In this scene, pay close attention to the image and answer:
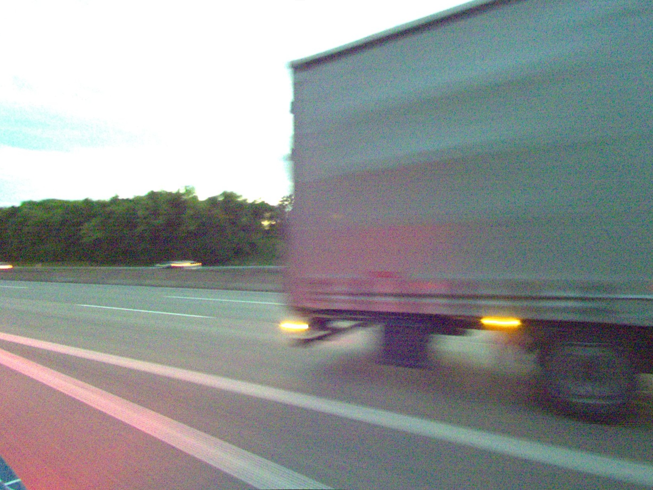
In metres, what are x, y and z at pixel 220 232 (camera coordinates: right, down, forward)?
(-18.27, -2.01, 68.95)

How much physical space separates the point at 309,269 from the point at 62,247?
286 ft

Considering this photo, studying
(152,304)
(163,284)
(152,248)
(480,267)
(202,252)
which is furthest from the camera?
(152,248)

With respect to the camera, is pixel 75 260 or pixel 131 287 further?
pixel 75 260

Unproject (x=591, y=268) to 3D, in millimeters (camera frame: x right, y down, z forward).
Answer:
(2248, 194, 3613)

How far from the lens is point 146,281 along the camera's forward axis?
2308 centimetres

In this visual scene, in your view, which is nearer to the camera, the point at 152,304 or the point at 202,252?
the point at 152,304

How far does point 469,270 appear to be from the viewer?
4.09m

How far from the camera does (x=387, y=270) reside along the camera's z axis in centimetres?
451

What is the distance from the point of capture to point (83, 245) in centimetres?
7238

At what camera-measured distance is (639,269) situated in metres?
3.45

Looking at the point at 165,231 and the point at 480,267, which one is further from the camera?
the point at 165,231

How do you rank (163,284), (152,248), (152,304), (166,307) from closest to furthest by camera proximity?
1. (166,307)
2. (152,304)
3. (163,284)
4. (152,248)

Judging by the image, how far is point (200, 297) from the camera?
636 inches

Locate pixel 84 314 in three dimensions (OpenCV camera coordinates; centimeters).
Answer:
(-661, 183, 1073)

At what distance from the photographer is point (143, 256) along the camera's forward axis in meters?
69.4

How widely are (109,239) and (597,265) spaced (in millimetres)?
79119

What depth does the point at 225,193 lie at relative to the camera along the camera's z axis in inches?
2867

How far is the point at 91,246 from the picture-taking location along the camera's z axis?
71437 millimetres

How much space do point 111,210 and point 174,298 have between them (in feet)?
227

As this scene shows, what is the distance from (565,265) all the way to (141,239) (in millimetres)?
75216

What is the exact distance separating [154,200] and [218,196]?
39.1 feet

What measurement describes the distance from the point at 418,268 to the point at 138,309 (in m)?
10.1
